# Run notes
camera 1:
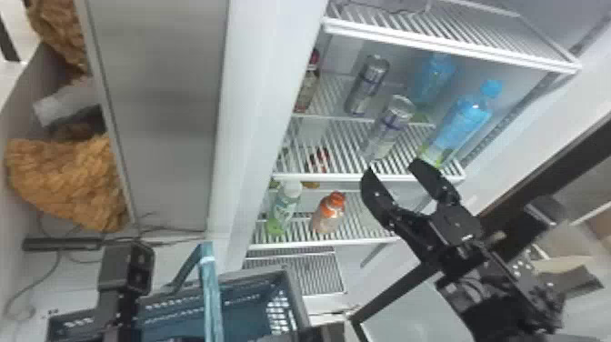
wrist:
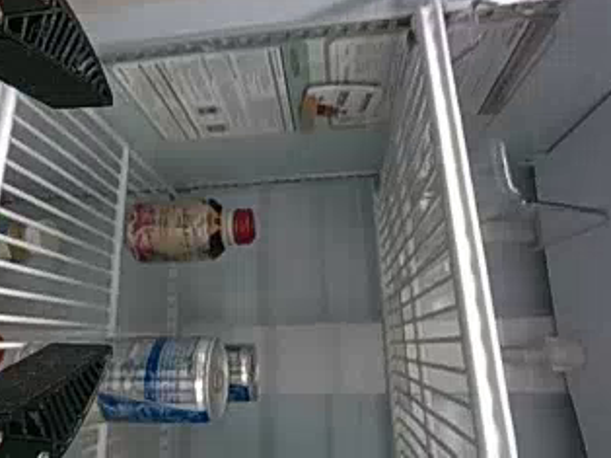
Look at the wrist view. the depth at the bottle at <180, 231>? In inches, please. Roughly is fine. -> 17 inches.
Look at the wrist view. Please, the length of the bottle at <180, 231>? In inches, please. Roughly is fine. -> 5 inches.
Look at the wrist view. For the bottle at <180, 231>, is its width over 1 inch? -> Yes.
